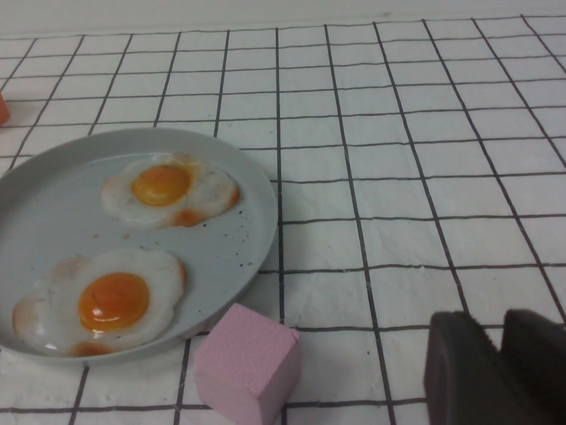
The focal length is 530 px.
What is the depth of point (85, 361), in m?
0.25
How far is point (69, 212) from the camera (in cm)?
34.7
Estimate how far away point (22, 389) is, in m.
0.26
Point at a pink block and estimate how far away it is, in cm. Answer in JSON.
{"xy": [246, 362], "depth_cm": 22.4}
